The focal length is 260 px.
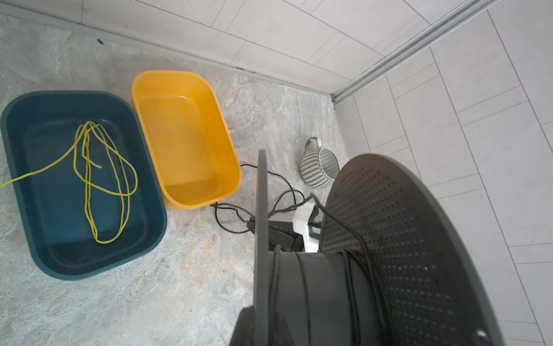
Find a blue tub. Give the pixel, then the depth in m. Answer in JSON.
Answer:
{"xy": [20, 120], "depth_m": 0.321}

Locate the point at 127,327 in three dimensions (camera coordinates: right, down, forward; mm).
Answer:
(-224, 217, 368)

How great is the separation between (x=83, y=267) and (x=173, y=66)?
40.3cm

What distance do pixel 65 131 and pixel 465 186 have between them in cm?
91.3

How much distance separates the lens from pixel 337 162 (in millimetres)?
715

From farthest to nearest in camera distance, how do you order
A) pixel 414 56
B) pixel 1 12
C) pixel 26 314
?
pixel 414 56 → pixel 1 12 → pixel 26 314

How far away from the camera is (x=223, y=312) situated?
0.469 meters

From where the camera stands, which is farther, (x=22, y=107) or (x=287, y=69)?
(x=287, y=69)

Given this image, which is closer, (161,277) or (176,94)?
(161,277)

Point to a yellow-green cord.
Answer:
[107, 183]

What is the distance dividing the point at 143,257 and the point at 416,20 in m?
0.847

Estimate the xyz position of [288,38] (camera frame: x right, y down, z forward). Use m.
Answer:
(0.027, -0.320, 0.661)

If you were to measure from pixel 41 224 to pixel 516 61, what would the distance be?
1.000 meters

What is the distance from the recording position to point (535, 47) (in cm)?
63.7

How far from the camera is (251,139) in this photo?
0.637 meters

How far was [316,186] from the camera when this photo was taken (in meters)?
0.693

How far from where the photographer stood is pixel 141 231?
41.0 centimetres

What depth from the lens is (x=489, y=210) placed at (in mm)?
701

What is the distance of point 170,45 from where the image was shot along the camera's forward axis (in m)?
0.574
